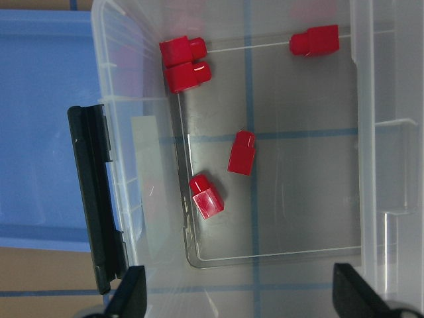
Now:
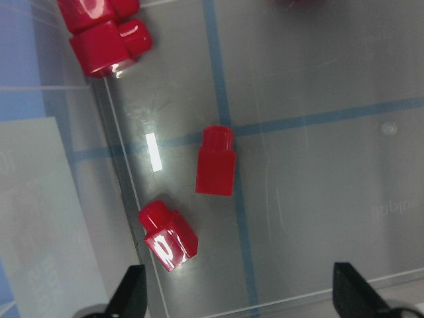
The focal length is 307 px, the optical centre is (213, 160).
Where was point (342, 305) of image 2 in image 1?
on the gripper
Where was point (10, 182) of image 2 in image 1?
[141, 147]
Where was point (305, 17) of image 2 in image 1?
[309, 68]
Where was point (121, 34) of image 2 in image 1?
[194, 69]
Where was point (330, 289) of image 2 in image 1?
[309, 251]
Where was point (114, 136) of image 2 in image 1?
[179, 130]
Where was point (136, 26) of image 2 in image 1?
[203, 66]
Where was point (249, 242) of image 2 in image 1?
[257, 211]
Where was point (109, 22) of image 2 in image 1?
[189, 63]
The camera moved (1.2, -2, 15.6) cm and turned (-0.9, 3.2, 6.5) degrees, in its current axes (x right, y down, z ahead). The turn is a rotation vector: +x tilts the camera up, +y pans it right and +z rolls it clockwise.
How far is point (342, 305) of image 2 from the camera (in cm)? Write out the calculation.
Same point in image 1: it moves with the camera, so can't triangulate
Depth by eye: about 13.5 cm
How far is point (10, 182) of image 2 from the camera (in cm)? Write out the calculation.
Same point in image 1: (141, 147)
Lens distortion: small
Without the rotation = (141, 147) rotated by (0.9, -3.2, -6.5) degrees = (121, 151)
Parallax in x = 121 - 10 = 111 px
Pixels from centre = 121 - 213 = -92 px
Depth = (focal length * move right - pixels from centre * move ahead) / parallax = (307 * 1.2 - (-92) * 15.6) / 111 = (368.4 - (-1435.2)) / 111 = 1803.6 / 111 = 16.2 cm
